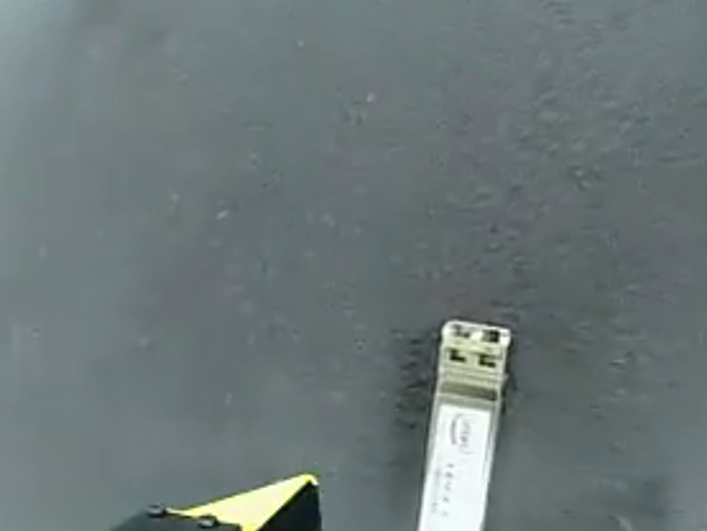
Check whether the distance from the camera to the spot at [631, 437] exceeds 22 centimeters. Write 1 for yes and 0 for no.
0

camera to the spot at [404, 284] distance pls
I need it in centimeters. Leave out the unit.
12.4

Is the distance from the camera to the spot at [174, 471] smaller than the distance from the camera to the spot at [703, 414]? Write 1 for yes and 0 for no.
0

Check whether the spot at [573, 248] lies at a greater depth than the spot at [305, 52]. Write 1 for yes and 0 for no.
0

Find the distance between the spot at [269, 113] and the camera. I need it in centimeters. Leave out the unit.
14.3

